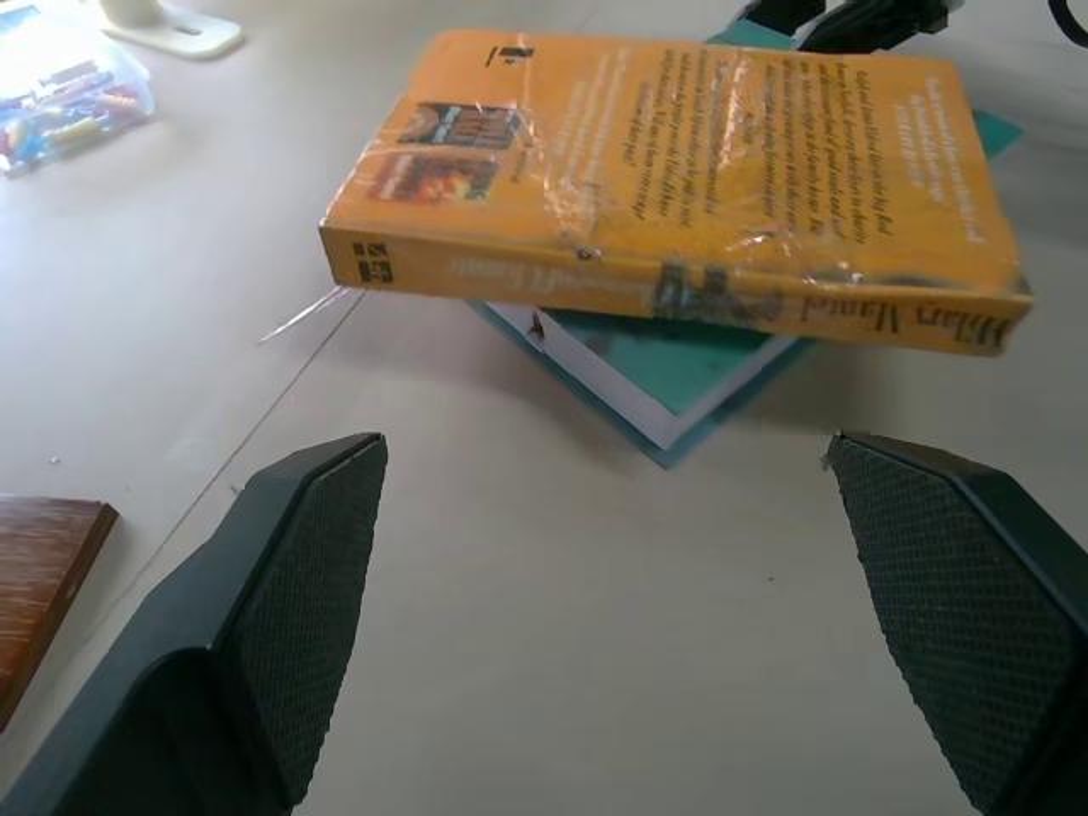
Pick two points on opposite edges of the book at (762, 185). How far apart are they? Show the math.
Real span ≈ 21.3 cm
Opposite edges: (370, 144), (998, 211)
Span in pixels = sqrt((998 - 370)^2 + (211 - 144)^2) = 632 px
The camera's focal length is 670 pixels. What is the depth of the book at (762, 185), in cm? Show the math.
Depth = focal length * real span / span in pixels = 670 * 21.3 / 632 = 22.6 cm
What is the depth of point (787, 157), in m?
0.231
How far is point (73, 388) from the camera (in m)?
0.257
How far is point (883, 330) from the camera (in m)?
0.199
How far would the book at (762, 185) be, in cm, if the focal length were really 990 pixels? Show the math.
Depth = focal length * real span / span in pixels = 990 * 21.3 / 632 = 33.4 cm
